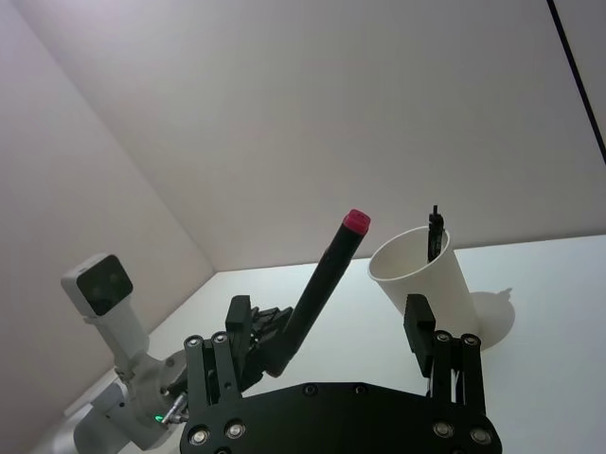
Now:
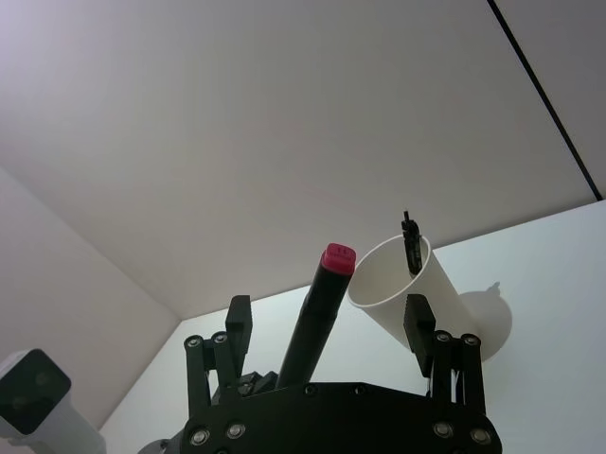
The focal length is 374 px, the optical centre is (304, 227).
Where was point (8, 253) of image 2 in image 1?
[80, 182]
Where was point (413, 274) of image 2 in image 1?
[429, 261]
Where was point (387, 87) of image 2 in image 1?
[443, 89]
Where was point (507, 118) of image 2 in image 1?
[552, 137]
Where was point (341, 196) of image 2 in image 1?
[382, 183]
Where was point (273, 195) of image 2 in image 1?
[320, 171]
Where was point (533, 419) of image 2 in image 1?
[506, 404]
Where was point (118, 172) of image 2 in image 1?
[186, 126]
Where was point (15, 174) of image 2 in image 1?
[96, 113]
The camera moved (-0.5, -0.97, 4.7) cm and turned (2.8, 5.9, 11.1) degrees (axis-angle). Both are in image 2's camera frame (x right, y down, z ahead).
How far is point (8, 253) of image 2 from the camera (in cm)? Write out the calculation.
Match in image 1: (80, 182)
Lens distortion: small
With the camera's turn undone = (80, 182) rotated by (-2.8, -5.9, -11.1) degrees = (22, 249)
Shift in x = 22 - 8 = 14 px
Pixels from centre = 22 - 304 = -282 px
Depth = (focal length · move right - pixels from centre · move ahead) / shift = (374 · (-0.5) - (-282) · 4.7) / 14 = (-187 - (-1325.4)) / 14 = 1138.4 / 14 = 81.3 cm
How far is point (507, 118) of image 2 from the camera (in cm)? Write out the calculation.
Match in image 1: (552, 137)
Lens distortion: small
With the camera's turn undone = (552, 137) rotated by (-2.8, -5.9, -11.1) degrees = (479, 121)
Shift in x = 479 - 507 = -28 px
Pixels from centre = 479 - 304 = 175 px
Depth = (focal length · move right - pixels from centre · move ahead) / shift = (374 · (-0.5) - 175 · 4.7) / (-28) = (-187 - 822.5) / (-28) = -1009.5 / (-28) = 36.1 cm
